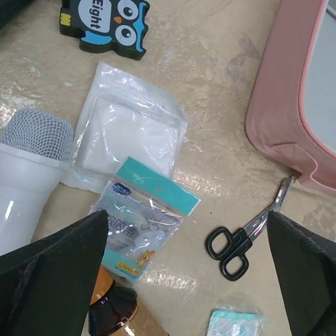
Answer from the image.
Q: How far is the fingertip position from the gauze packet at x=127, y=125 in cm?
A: ~11.8 cm
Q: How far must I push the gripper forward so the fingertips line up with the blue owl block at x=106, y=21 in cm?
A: ~16.0 cm
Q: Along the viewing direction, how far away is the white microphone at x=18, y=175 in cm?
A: ~17.6 cm
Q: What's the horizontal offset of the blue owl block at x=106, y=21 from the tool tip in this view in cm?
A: 6.9 cm left
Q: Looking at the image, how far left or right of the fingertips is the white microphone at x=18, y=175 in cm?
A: 11.1 cm left
